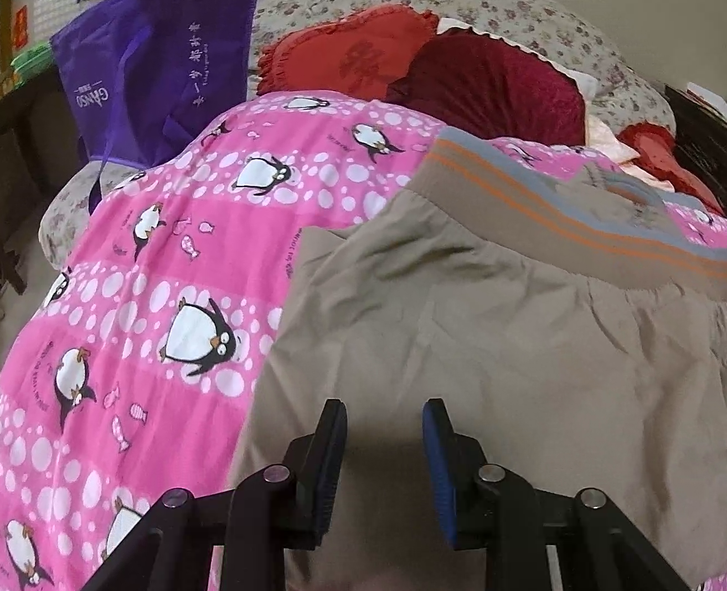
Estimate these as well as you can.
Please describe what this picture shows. A black two-fingered gripper is positioned over a tan garment with a striped elastic waistband, which lies on pink fabric printed with penguins, with a purple bag and red cushions in the background.
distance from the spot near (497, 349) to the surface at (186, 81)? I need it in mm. 538 mm
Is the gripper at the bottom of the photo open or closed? The gripper is open.
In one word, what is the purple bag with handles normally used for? Carrying
